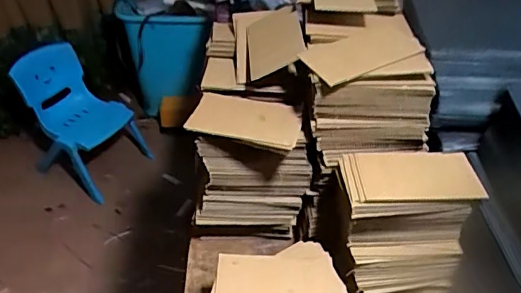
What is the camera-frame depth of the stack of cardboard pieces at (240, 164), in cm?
67.9
